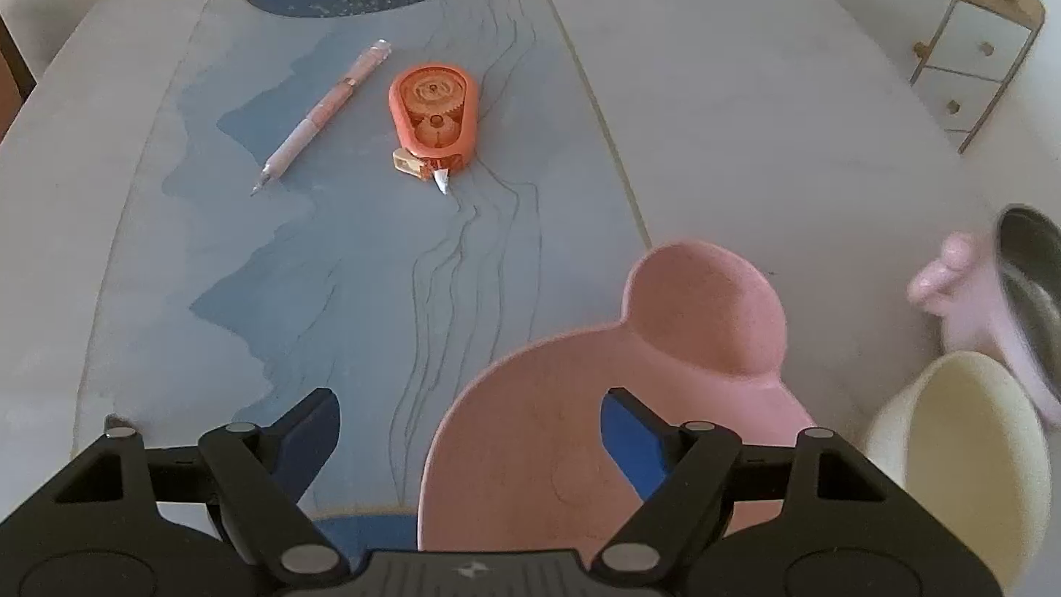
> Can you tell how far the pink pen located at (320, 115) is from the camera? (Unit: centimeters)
From the viewpoint of this photo, the pink pen located at (320, 115) is 30.1 centimeters away.
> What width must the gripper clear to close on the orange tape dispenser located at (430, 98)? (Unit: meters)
The width across the orange tape dispenser located at (430, 98) works out to 0.043 meters.
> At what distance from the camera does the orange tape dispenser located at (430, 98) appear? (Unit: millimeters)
Measured from the camera, the orange tape dispenser located at (430, 98) is 295 millimeters away.
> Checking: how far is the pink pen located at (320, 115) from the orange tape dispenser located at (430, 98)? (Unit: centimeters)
A straight line from the pink pen located at (320, 115) to the orange tape dispenser located at (430, 98) would be 6.5 centimeters long.
